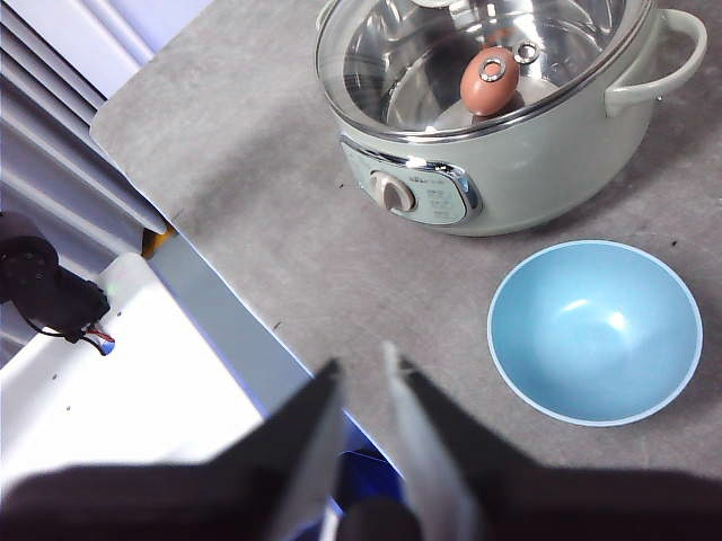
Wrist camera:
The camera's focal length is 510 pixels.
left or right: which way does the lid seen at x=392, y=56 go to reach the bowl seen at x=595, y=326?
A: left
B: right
B: right
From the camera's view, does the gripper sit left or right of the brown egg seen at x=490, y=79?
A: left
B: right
A: left
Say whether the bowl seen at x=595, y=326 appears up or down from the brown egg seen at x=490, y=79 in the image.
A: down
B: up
A: down
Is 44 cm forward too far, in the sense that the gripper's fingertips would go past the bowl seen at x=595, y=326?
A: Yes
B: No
A: Yes
